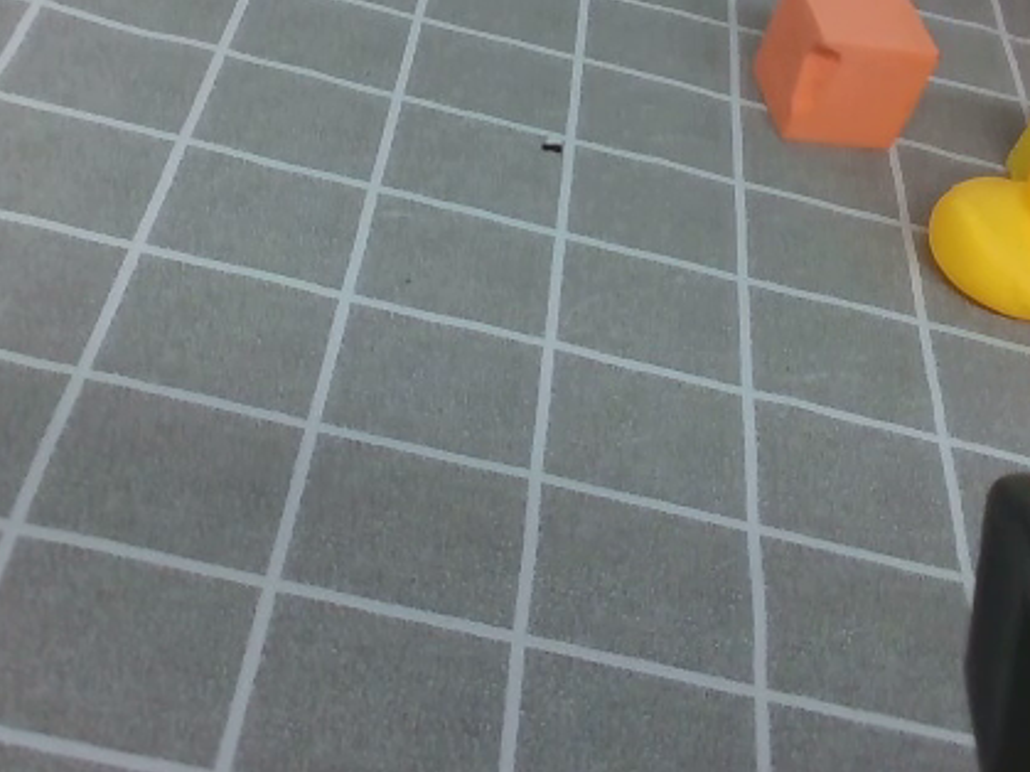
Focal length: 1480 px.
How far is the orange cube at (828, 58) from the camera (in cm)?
46.5
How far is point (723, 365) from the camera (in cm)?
36.9
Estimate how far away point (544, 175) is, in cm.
41.0
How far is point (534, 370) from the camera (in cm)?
35.3
